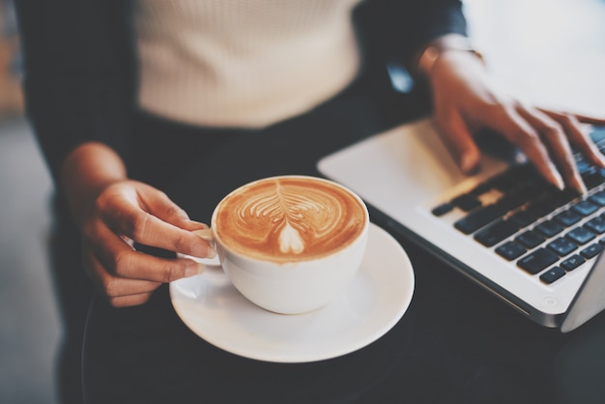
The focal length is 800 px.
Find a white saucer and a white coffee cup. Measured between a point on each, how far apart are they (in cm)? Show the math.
White saucer: at (305, 329), depth ≈ 52.5 cm
White coffee cup: at (290, 240), depth ≈ 52.7 cm
Difference across the image ≈ 5.9 cm
Depth difference = 52.7 - 52.5 = 0.2 cm
Distance = √(difference across the image² + depth difference²) = √(5.9² + 0.2²) = 5.9 cm
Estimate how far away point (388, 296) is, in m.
0.538
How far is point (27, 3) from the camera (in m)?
0.741
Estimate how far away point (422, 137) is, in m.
0.752
